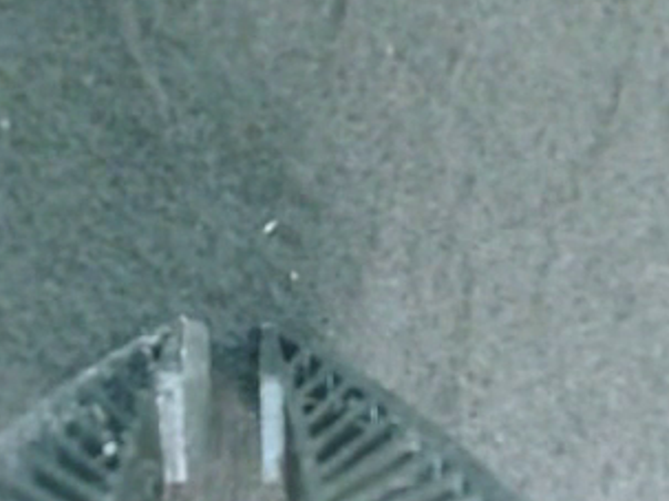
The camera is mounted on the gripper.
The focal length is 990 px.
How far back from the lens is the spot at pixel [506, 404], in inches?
6.0

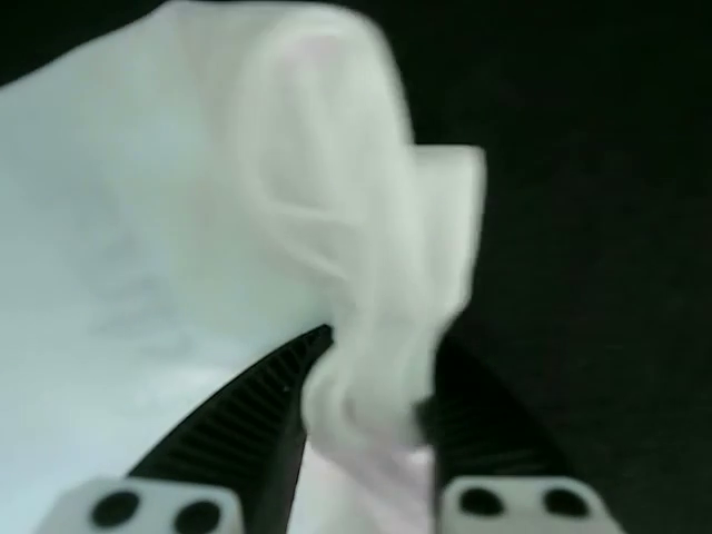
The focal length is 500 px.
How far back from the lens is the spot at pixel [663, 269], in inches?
4.5

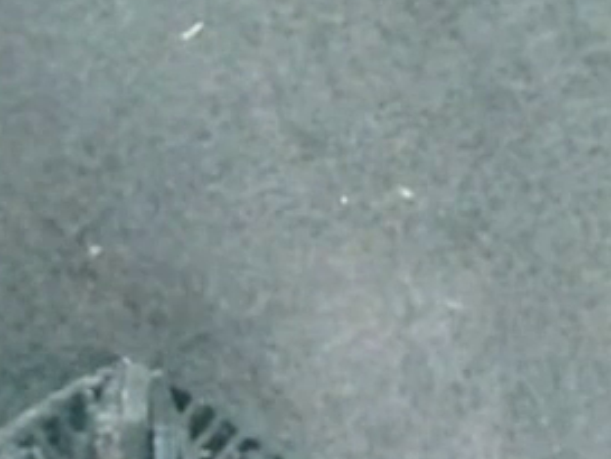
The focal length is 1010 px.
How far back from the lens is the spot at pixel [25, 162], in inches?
5.0

